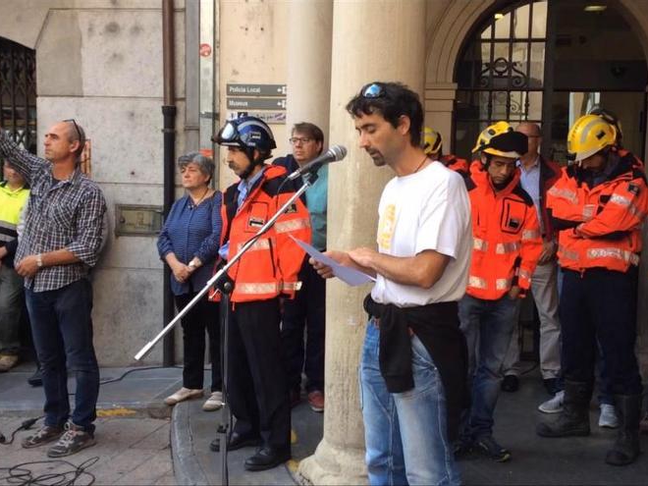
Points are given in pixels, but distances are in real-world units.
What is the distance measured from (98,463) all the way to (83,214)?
5.48ft

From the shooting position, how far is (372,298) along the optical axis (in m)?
3.31

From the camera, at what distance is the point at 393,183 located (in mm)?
3252

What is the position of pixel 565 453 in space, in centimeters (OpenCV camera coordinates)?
(150, 131, 487)

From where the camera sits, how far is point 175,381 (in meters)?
7.18

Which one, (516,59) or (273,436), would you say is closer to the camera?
(273,436)

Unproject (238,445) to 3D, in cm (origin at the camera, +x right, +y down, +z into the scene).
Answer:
(-55, 129, 510)

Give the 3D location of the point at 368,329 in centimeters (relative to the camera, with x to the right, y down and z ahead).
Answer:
(19, 36, 332)

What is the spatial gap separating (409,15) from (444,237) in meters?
1.62

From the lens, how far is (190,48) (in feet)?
24.6

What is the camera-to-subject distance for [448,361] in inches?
122

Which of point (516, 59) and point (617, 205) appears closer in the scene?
point (617, 205)

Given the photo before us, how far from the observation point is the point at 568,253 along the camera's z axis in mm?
4821

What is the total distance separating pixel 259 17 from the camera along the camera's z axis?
24.2ft

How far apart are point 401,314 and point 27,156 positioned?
3378mm

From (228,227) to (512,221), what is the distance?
5.83ft

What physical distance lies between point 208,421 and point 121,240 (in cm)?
257

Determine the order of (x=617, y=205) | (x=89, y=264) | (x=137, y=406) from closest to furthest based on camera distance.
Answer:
(x=617, y=205) < (x=89, y=264) < (x=137, y=406)

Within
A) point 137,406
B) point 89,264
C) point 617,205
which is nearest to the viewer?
point 617,205

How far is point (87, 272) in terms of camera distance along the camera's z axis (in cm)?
557

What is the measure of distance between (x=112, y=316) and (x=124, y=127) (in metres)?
1.84

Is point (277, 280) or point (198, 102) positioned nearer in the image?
point (277, 280)

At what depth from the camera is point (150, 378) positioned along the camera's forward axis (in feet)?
24.1
